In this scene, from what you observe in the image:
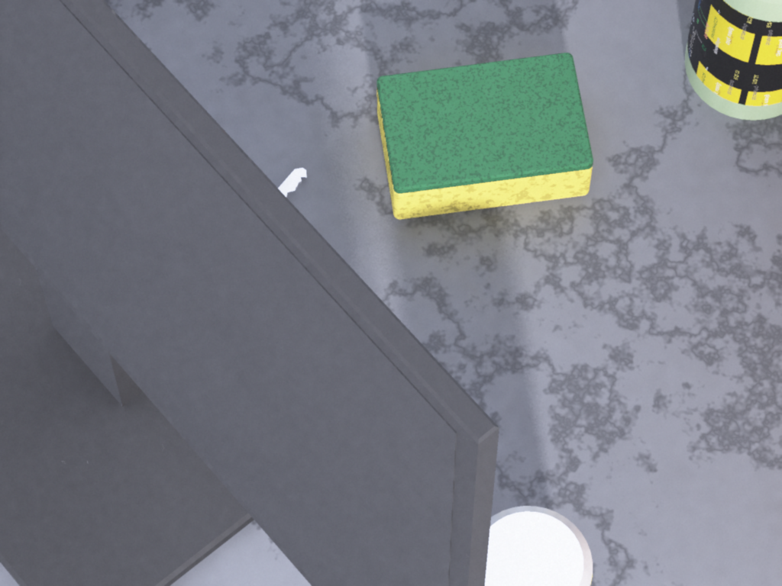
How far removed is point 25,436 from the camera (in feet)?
4.084

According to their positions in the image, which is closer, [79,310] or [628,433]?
[79,310]

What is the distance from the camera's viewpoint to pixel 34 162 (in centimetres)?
100.6

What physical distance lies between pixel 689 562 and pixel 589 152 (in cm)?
20.6

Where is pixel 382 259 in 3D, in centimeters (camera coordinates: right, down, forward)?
(-0.4, -1.7, 129.4)

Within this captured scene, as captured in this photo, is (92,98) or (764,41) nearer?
(92,98)

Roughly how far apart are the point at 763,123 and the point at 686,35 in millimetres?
63

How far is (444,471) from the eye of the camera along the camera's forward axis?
2.608ft

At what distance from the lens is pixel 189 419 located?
107.6 centimetres

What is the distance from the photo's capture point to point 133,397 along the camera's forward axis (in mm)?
1251

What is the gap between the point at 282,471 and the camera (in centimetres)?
99.1

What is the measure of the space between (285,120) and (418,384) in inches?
22.92

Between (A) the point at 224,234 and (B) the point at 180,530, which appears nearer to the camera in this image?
(A) the point at 224,234

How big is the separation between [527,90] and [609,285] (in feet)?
0.343

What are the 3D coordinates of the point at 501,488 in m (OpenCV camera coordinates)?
(0.052, 0.093, 1.244)

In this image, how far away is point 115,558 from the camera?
1219mm

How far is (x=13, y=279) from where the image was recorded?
1.279 m
